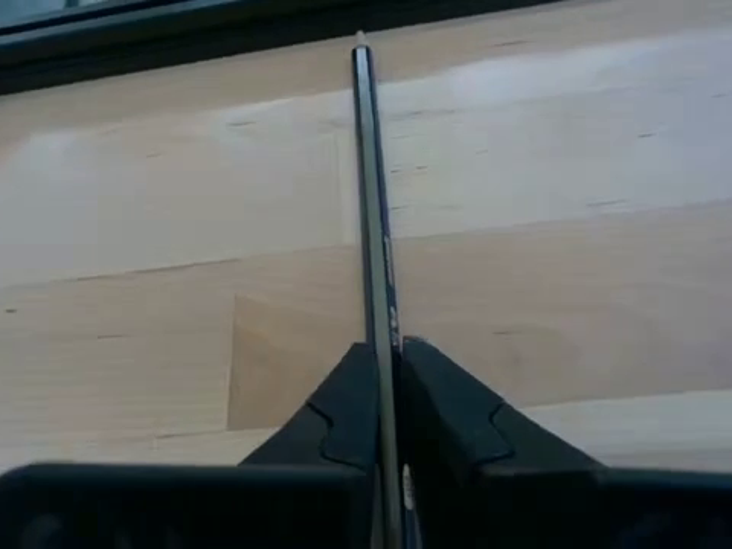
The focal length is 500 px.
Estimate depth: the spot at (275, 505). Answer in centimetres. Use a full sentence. The estimated depth of the spot at (275, 505) from the camera is 3 centimetres.
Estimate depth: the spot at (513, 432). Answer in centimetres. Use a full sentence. The estimated depth of the spot at (513, 432) from the camera is 7 centimetres.
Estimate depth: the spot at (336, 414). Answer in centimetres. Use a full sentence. The estimated depth of the spot at (336, 414) from the camera is 7 centimetres.
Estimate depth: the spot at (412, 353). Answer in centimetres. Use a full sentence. The estimated depth of the spot at (412, 353) from the camera is 10 centimetres.
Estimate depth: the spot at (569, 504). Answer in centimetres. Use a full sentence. The estimated depth of the spot at (569, 504) from the camera is 4 centimetres.
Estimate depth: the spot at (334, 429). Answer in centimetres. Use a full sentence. The estimated depth of the spot at (334, 429) from the camera is 7 centimetres.
